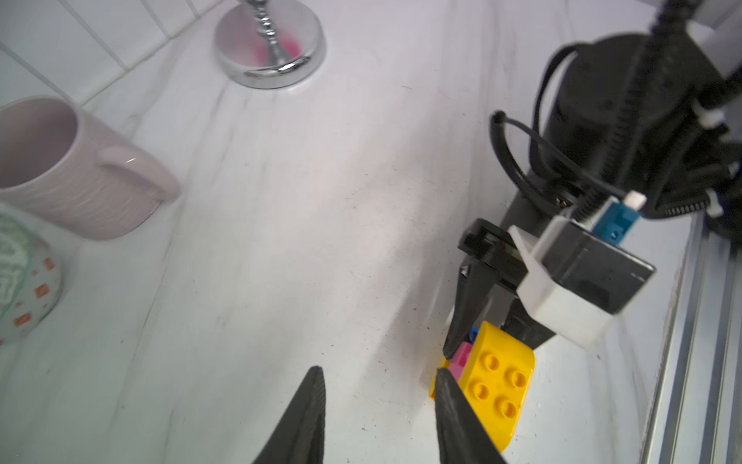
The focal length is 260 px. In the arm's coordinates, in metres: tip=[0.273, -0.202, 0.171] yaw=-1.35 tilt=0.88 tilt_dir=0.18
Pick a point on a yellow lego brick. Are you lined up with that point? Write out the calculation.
Yellow lego brick: pixel (498, 371)
Spot straight below the gripper: (375, 364)
Error right in the image: about 0.069 m
Error up in the image: about -0.001 m
Image right, in the arm's axes = (cos(yaw), sin(yaw)) = (cos(-1.35), sin(-1.35)) = (0.219, -0.976)
Image up, in the arm's axes = (-sin(yaw), cos(yaw)) = (0.976, 0.219)
Move = error right * image right + error up * image up = 0.069 * (0.219, -0.976) + (-0.001) * (0.976, 0.219) = (0.014, -0.068) m
Goal = tip + move = (0.273, -0.202) + (0.014, -0.068) = (0.287, -0.270) m
Distance to move = sqrt(0.014^2 + (-0.068)^2) = 0.069 m
Lined up (within 0.02 m)? 0.069 >= 0.02, so no
